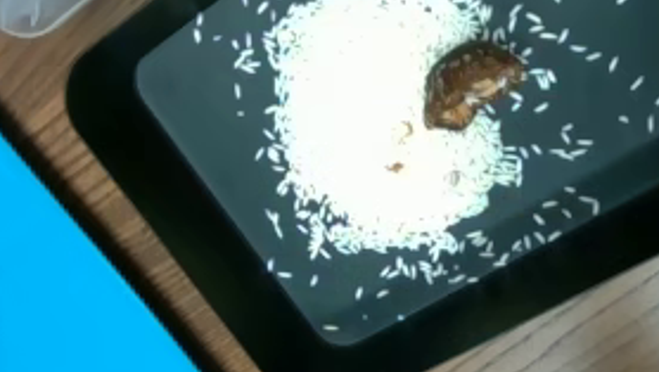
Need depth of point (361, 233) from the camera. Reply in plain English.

Maybe 35.1cm.

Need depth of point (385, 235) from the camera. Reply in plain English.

Maybe 34.8cm.

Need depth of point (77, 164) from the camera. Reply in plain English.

Maybe 37.7cm.

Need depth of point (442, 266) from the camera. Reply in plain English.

Maybe 34.7cm.

